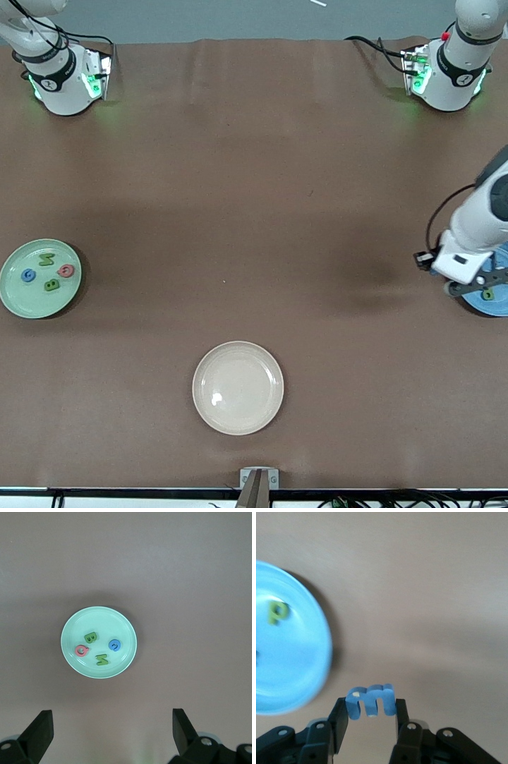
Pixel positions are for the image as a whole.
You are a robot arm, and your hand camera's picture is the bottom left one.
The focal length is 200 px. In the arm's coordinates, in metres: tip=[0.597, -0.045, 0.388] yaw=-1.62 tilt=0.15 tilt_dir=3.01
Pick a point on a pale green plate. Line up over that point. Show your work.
Pale green plate: at (75, 665)
Where the gripper would land: (122, 622)
Gap right in the image ≈ -0.130 m
Gap up in the image ≈ -0.114 m
Image right, in the arm's axes = (cos(yaw), sin(yaw)) = (cos(-1.62), sin(-1.62)) = (-0.049, -0.999)
Image up, in the arm's axes = (-sin(yaw), cos(yaw)) = (0.999, -0.049)
Move = gap right × image right + gap up × image up = -0.130 × (-0.049, -0.999) + (-0.114) × (0.999, -0.049) = (-0.108, 0.135) m
Target = tip + move = (0.597, -0.045) + (-0.108, 0.135) = (0.489, 0.090) m
Length of the move = √((-0.108)² + 0.135²) = 0.173 m
Already lined up (within 0.02 m)? 0.173 ≥ 0.02, so no
